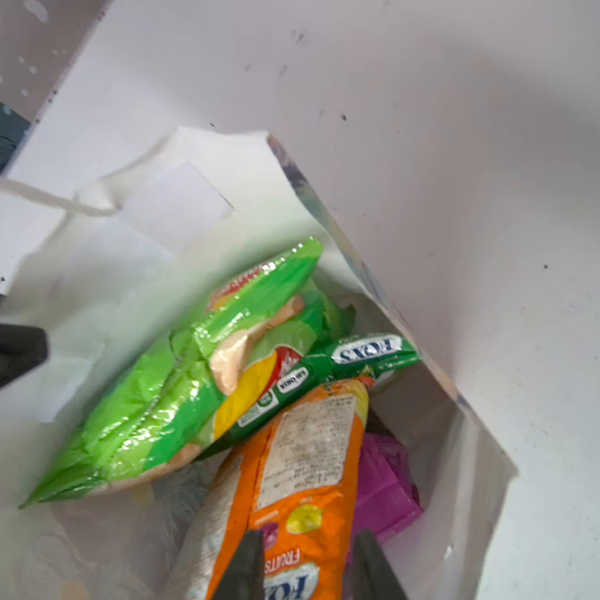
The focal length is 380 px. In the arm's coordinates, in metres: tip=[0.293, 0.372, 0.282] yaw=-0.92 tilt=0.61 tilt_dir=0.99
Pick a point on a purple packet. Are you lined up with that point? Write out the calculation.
Purple packet: pixel (389, 491)
Going straight down, the gripper lands at: (345, 480)
Offset right in the image ≈ 0.016 m
Offset up in the image ≈ -0.016 m
Image right, in the arm's axes = (cos(yaw), sin(yaw)) = (cos(-0.92), sin(-0.92)) = (0.606, -0.796)
Image up, in the arm's axes = (-sin(yaw), cos(yaw)) = (0.796, 0.606)
Move = offset right × image right + offset up × image up = 0.016 × (0.606, -0.796) + (-0.016) × (0.796, 0.606) = (-0.003, -0.022) m
Target = tip + move = (0.293, 0.372) + (-0.003, -0.022) = (0.290, 0.350) m
Length of the move = √((-0.003)² + (-0.022)²) = 0.022 m
Lined up (within 0.02 m)? 0.022 ≥ 0.02, so no
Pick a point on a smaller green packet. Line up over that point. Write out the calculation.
Smaller green packet: pixel (353, 357)
Going straight down, the gripper lands at: (345, 480)
Offset right in the image ≈ -0.002 m
Offset up in the image ≈ 0.052 m
Image right, in the arm's axes = (cos(yaw), sin(yaw)) = (cos(-0.92), sin(-0.92)) = (0.606, -0.796)
Image up, in the arm's axes = (-sin(yaw), cos(yaw)) = (0.796, 0.606)
Move = offset right × image right + offset up × image up = -0.002 × (0.606, -0.796) + 0.052 × (0.796, 0.606) = (0.040, 0.033) m
Target = tip + move = (0.293, 0.372) + (0.040, 0.033) = (0.333, 0.405) m
Length of the move = √(0.040² + 0.033²) = 0.052 m
Lined up to begin with (within 0.02 m)? 0.052 ≥ 0.02, so no
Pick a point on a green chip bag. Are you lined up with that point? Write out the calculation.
Green chip bag: pixel (172, 403)
Going straight down, the gripper lands at: (345, 480)
Offset right in the image ≈ -0.079 m
Offset up in the image ≈ 0.029 m
Image right, in the arm's axes = (cos(yaw), sin(yaw)) = (cos(-0.92), sin(-0.92)) = (0.606, -0.796)
Image up, in the arm's axes = (-sin(yaw), cos(yaw)) = (0.796, 0.606)
Move = offset right × image right + offset up × image up = -0.079 × (0.606, -0.796) + 0.029 × (0.796, 0.606) = (-0.025, 0.080) m
Target = tip + move = (0.293, 0.372) + (-0.025, 0.080) = (0.268, 0.452) m
Length of the move = √((-0.025)² + 0.080²) = 0.084 m
Lined up (within 0.02 m)? 0.084 ≥ 0.02, so no
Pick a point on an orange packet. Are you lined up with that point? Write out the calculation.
Orange packet: pixel (295, 467)
Going straight down, the gripper lands at: (345, 480)
Offset right in the image ≈ -0.026 m
Offset up in the image ≈ 0.001 m
Image right, in the arm's axes = (cos(yaw), sin(yaw)) = (cos(-0.92), sin(-0.92)) = (0.606, -0.796)
Image up, in the arm's axes = (-sin(yaw), cos(yaw)) = (0.796, 0.606)
Move = offset right × image right + offset up × image up = -0.026 × (0.606, -0.796) + 0.001 × (0.796, 0.606) = (-0.015, 0.021) m
Target = tip + move = (0.293, 0.372) + (-0.015, 0.021) = (0.278, 0.393) m
Length of the move = √((-0.015)² + 0.021²) = 0.026 m
Lined up (within 0.02 m)? 0.026 ≥ 0.02, so no
